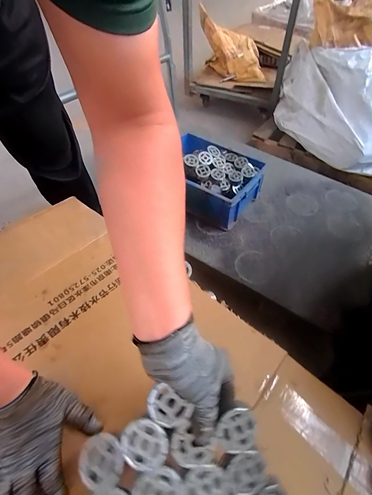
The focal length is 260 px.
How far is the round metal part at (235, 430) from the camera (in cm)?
31.3
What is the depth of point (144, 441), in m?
0.296
